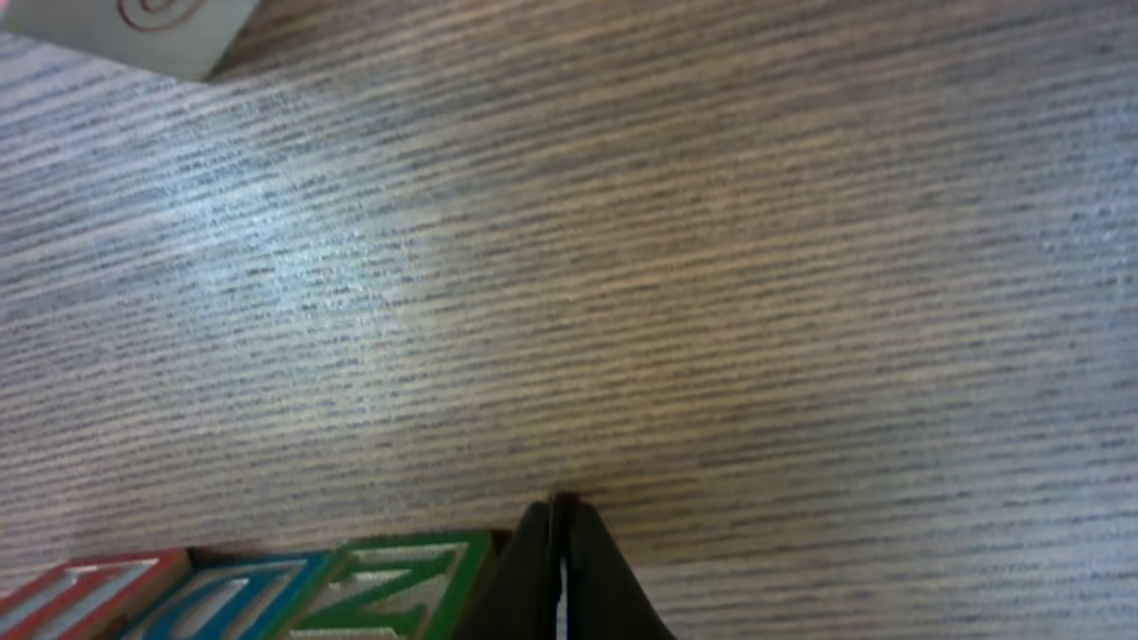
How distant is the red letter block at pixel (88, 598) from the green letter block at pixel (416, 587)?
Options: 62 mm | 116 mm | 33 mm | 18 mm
62 mm

